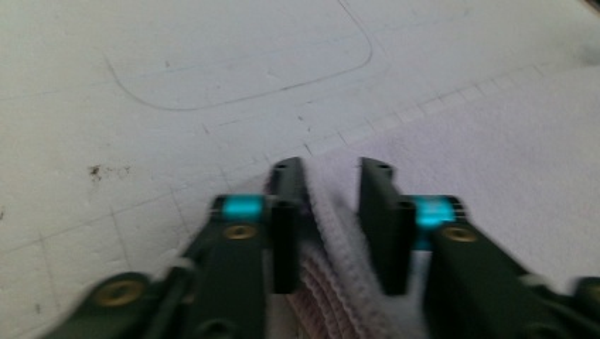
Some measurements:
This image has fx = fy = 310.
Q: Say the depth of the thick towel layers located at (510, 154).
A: I'd say 176 mm.
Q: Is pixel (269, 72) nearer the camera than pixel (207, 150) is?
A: No
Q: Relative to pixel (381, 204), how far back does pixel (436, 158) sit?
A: About 75 mm further away.
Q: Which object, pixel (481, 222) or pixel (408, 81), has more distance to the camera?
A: The farther one is pixel (408, 81).
